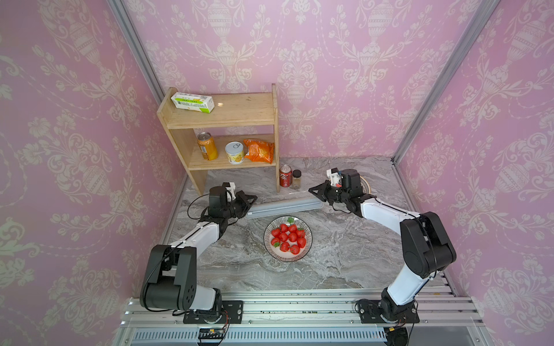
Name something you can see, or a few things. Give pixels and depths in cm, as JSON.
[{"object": "striped plate of strawberries", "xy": [276, 253], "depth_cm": 87.2}, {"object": "orange snack bag", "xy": [258, 151], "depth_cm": 90.0}, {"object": "white yellow cup container", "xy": [235, 151], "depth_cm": 88.0}, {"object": "small brown spice jar", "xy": [297, 174], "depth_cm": 103.8}, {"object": "wooden two-tier shelf", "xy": [180, 129], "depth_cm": 74.1}, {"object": "red strawberries pile", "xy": [292, 238], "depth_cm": 89.3}]
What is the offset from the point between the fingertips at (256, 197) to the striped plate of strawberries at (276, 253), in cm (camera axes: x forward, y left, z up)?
-2.1, -8.5, -22.6
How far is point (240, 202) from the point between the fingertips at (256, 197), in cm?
10.5
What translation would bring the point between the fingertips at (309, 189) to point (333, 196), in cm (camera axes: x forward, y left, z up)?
-10.3, -7.9, -2.0
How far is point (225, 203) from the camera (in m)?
0.730
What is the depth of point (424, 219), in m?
0.525
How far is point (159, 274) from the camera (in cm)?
44.5
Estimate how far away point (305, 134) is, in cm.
112.8
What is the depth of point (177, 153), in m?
0.836
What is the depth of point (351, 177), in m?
0.725
